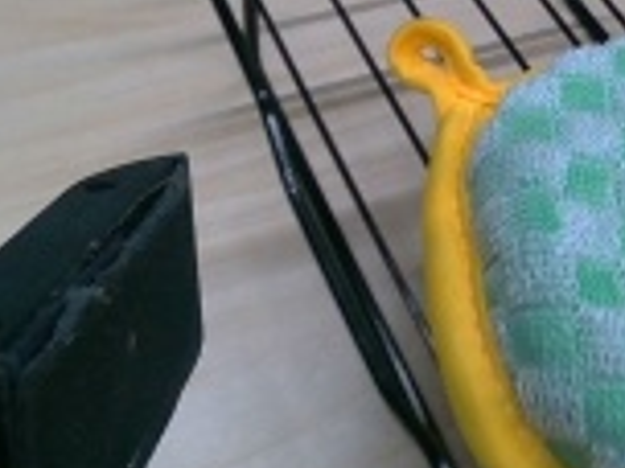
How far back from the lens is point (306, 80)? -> 25.6 cm
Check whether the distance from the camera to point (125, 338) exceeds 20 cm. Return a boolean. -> false
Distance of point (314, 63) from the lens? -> 26.0 cm
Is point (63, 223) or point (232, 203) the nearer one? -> point (63, 223)
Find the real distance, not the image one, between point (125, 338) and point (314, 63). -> 18.8 cm
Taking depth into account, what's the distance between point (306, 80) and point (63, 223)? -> 17.8 cm
